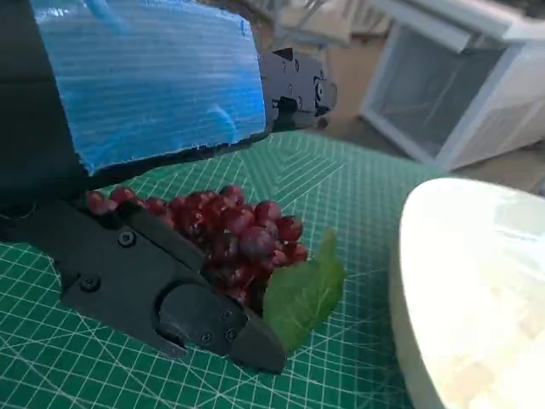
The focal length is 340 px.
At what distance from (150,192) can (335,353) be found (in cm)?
18.5

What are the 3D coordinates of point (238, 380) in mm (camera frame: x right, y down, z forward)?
(-18, 94, 180)

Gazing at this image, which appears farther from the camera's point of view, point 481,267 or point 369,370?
point 481,267

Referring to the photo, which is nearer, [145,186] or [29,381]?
[29,381]

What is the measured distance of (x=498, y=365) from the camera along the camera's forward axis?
21.9 centimetres

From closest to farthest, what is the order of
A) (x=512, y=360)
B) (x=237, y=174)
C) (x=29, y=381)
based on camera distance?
(x=29, y=381) → (x=512, y=360) → (x=237, y=174)

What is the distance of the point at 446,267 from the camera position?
0.911 feet

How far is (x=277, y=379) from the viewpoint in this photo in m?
0.185

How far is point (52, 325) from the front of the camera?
18.1 cm

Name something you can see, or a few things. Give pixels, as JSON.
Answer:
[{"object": "grapes", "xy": [238, 243]}]

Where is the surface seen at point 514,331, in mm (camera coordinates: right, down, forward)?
(180, 92, 244)

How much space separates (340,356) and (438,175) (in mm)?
276

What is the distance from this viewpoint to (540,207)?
292mm

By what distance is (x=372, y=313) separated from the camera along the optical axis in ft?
0.755

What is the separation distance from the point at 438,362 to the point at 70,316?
22.5cm

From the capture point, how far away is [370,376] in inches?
7.75

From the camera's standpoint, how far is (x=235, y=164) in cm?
32.5

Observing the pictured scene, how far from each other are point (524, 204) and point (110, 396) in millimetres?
342
